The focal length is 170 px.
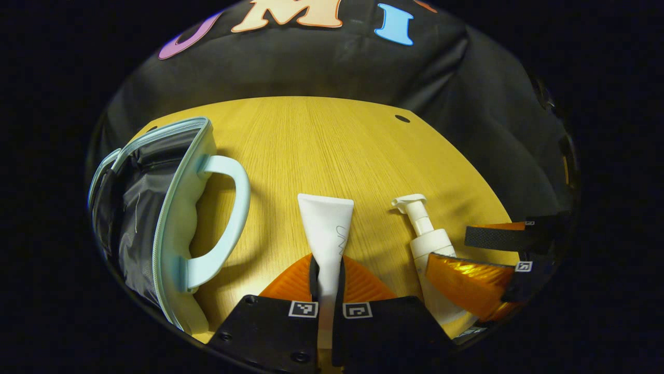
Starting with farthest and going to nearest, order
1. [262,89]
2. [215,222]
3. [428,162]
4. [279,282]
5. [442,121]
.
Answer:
[442,121]
[262,89]
[428,162]
[215,222]
[279,282]

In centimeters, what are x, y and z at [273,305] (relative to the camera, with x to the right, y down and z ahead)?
(-2.9, 6.6, 6.0)

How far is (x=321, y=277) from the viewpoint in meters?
0.107

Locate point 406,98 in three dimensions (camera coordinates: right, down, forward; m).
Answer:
(0.299, -0.414, 0.519)

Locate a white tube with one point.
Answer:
[328, 234]

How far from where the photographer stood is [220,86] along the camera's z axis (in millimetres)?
344

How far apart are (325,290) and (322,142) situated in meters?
0.262

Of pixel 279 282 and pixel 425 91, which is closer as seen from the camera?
pixel 279 282

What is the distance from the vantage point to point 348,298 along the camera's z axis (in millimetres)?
77

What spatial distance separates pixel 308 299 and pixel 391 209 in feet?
0.558

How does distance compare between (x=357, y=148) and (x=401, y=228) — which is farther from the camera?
(x=357, y=148)

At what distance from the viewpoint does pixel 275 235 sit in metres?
0.163

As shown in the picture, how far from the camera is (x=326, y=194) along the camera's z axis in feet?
0.694

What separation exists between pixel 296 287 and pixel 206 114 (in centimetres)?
53.1

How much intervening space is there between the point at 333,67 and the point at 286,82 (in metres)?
0.159

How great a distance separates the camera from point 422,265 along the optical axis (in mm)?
140

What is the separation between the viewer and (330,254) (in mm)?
127

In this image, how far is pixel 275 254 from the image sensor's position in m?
0.148
